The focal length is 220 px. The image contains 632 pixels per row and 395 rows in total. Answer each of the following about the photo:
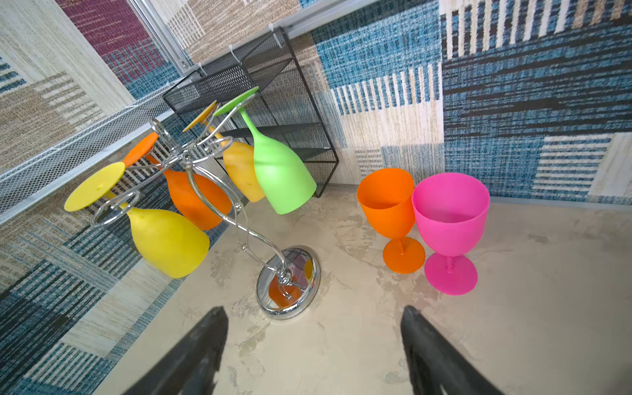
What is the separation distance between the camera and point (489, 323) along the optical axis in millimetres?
310

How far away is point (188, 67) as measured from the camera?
630mm

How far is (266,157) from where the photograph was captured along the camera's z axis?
332 mm

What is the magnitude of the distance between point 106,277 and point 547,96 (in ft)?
3.122

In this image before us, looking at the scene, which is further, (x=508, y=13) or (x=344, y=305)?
(x=344, y=305)

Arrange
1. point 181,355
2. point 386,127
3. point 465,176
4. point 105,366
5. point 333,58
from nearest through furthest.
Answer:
point 181,355
point 465,176
point 333,58
point 386,127
point 105,366

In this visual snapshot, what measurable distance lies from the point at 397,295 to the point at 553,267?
0.737 feet

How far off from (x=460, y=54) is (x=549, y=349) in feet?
1.281

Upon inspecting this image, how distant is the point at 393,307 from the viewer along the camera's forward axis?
14.67 inches

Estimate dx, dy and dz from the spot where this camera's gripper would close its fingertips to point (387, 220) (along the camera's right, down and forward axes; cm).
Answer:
(10.6, -1.7, 21.9)

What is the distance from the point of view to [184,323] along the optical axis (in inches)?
20.68

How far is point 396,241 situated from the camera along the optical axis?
0.449 meters

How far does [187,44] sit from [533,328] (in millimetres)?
876

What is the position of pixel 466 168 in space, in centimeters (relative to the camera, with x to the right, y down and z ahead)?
(31.6, -5.2, 45.5)

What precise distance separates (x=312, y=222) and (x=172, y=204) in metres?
0.423

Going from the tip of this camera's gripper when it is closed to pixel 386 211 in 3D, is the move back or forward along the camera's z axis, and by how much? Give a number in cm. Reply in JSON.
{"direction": "forward", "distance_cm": 20.5}

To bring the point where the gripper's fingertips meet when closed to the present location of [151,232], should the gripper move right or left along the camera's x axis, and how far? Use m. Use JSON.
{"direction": "left", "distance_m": 0.228}

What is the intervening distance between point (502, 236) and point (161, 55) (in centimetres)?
88.9

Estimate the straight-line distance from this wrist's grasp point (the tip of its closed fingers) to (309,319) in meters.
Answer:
0.360

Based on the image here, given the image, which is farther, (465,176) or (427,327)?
(465,176)

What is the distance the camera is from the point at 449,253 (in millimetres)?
294

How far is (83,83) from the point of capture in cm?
49.8

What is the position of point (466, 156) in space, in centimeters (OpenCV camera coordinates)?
(30.6, -7.1, 43.9)

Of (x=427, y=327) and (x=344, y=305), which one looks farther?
(x=344, y=305)

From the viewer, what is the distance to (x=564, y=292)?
0.990 ft

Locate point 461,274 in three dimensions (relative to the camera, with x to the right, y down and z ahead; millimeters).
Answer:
(245, 120, 364)

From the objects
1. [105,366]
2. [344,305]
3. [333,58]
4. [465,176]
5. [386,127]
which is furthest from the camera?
[105,366]
